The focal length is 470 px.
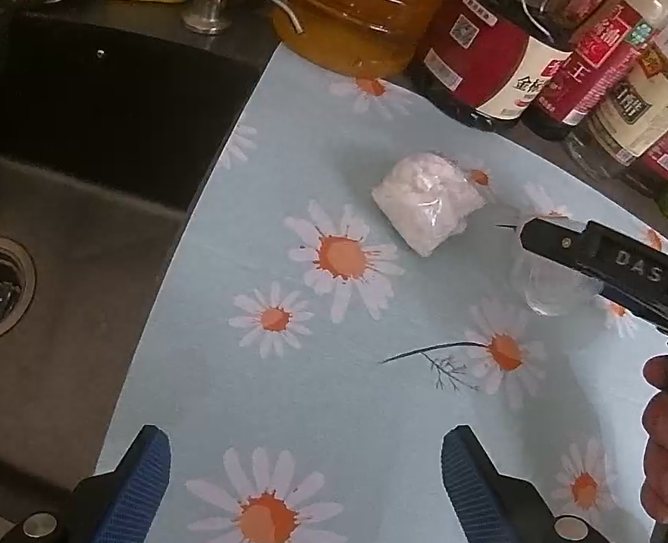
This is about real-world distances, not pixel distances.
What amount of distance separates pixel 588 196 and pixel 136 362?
0.368 m

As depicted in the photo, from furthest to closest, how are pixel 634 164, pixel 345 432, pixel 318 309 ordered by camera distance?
pixel 634 164
pixel 318 309
pixel 345 432

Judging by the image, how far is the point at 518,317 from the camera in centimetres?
26.5

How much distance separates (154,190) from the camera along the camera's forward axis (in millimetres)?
413

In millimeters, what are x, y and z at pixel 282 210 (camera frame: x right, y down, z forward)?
(-27, -32, 244)

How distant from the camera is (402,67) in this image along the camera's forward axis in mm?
339

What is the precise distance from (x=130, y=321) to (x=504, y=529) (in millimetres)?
372

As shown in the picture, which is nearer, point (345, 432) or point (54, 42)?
point (345, 432)

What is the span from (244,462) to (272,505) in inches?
0.84

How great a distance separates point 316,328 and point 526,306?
0.138 m

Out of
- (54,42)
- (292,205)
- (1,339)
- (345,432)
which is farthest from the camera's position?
(1,339)

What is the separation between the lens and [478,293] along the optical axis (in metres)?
0.262

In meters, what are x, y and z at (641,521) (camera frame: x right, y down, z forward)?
(0.206, 0.157, 0.227)

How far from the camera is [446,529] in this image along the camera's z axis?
0.190 m

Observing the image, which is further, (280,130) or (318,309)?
(280,130)

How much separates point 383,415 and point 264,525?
74 mm

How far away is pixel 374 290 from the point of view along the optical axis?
0.786 feet

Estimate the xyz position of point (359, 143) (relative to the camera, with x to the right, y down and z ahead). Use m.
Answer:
(0.017, -0.081, 0.290)

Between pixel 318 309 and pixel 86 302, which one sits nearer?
pixel 318 309

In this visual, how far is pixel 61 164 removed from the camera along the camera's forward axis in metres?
0.401

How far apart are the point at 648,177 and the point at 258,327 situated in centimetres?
41.2

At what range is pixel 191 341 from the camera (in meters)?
0.194

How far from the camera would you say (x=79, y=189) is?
16.29 inches
